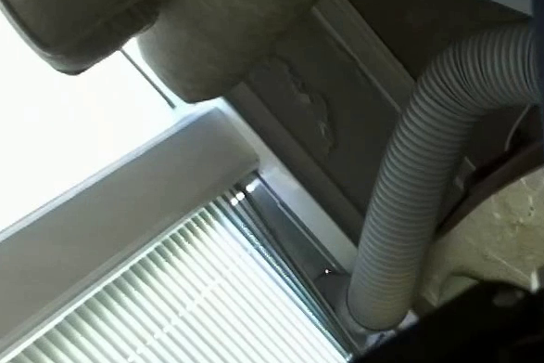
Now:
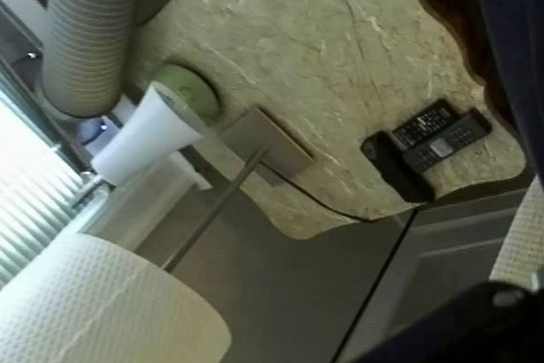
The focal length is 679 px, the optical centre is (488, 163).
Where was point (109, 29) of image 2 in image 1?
[412, 249]
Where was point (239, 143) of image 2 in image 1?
hidden
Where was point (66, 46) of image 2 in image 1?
[374, 268]
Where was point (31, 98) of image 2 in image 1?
[331, 315]
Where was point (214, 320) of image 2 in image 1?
out of view
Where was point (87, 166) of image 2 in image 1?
out of view
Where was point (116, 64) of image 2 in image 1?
[413, 280]
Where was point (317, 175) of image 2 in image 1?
out of view
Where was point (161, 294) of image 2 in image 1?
out of view
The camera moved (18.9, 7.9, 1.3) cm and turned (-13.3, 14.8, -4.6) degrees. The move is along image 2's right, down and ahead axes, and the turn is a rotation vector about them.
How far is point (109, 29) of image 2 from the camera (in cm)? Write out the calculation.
Match in image 1: (412, 249)
Lens distortion: small
With the camera's turn undone = (412, 249) rotated by (13.3, -14.8, 4.6) degrees = (224, 76)
Shift in x = 224 - 109 = 115 px
Pixels from centre = 224 - 488 = -264 px
Depth = (focal length · move right - pixels from centre · move ahead) / shift = (679 · 18.9 - (-264) · 1.3) / 115 = (12833.1 - (-343.2)) / 115 = 13176.3 / 115 = 114.6 cm
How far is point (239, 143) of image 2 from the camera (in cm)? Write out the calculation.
Match in image 1: hidden, so can't triangulate
Estimated depth ≈ 133.4 cm
